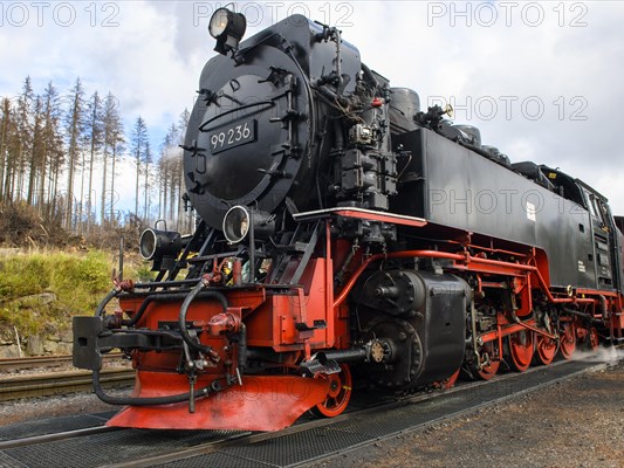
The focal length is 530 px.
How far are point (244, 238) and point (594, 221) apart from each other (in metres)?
8.02

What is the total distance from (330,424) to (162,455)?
1.53 m

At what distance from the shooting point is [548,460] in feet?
11.8

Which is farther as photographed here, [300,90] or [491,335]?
[491,335]

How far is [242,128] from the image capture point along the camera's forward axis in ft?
17.0

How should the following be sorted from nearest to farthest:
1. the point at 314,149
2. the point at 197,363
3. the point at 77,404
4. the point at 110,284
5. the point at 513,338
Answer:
1. the point at 197,363
2. the point at 314,149
3. the point at 77,404
4. the point at 513,338
5. the point at 110,284

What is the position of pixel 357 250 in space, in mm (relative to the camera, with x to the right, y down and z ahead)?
(434, 161, 5070)

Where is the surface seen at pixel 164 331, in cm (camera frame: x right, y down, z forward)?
(-109, 72, 394)

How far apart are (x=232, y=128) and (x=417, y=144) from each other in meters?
1.84

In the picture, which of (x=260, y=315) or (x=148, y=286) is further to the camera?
(x=148, y=286)

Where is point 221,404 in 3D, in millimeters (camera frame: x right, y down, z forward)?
(-681, 1285, 4014)

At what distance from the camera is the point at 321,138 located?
4.81 m

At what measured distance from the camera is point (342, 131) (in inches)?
195

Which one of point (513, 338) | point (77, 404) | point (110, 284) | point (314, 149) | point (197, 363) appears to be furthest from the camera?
point (110, 284)

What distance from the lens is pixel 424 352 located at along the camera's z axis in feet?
15.1

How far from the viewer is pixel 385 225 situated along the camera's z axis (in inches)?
190

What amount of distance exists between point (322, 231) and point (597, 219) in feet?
26.2

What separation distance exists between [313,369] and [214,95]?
3210 millimetres

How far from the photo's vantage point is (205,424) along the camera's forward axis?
12.9ft

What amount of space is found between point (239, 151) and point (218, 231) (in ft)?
2.90

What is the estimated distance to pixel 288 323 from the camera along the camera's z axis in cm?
397

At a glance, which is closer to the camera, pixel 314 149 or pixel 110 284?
pixel 314 149

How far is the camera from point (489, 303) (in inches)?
276
